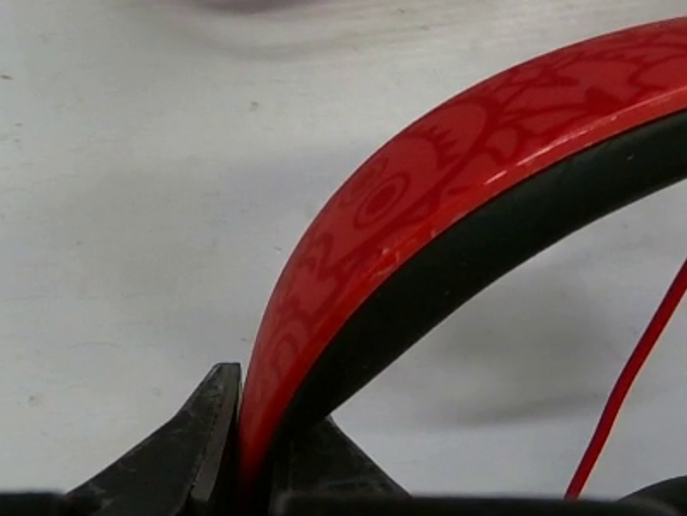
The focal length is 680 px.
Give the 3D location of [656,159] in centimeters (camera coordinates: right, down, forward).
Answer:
(3.6, -1.1, 8.1)

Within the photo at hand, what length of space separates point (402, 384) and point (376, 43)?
0.436 feet

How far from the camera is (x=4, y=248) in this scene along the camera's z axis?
0.265 metres

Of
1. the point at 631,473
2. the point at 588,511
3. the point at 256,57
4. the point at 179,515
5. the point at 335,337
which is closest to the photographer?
the point at 588,511

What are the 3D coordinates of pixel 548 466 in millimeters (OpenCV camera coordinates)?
(87, 89, 288)

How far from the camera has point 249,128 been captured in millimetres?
257

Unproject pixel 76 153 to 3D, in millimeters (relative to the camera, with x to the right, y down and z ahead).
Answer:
(-104, -40, 258)

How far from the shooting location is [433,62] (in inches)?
10.00

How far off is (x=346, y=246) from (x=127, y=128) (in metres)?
0.192

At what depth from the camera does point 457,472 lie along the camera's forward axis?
0.943 ft

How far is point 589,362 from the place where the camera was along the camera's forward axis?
27.8cm

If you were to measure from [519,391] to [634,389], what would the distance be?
0.152 ft

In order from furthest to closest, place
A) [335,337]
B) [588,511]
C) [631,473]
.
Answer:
[631,473]
[335,337]
[588,511]

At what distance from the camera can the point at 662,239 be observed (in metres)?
0.269

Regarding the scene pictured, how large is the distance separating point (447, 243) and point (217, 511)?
0.144 ft

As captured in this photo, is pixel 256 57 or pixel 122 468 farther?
pixel 256 57

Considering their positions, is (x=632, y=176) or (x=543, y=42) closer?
(x=632, y=176)

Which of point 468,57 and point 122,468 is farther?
point 468,57

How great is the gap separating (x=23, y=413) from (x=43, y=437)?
1.4 centimetres

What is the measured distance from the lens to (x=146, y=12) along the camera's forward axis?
0.814 feet

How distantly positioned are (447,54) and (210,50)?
0.087 metres

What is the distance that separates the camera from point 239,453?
97 millimetres

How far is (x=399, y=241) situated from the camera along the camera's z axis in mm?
82
